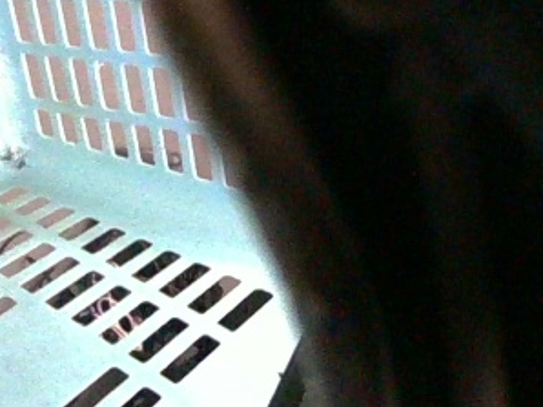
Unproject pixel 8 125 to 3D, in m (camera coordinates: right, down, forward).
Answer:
(-0.121, -0.036, 0.337)

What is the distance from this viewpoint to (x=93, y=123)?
1.041ft

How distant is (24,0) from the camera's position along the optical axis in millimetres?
302

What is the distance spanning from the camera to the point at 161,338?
25.7 cm

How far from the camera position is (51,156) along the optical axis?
336 millimetres

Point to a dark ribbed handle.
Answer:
(452, 148)

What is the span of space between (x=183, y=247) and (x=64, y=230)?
0.05m

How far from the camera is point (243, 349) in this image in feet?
0.82

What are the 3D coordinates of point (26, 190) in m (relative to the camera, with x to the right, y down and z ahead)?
(-0.108, -0.006, 0.326)

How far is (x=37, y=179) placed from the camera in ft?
1.09

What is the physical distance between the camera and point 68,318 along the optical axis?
0.879ft

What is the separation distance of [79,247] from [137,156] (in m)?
0.05

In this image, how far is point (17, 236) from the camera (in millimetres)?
303
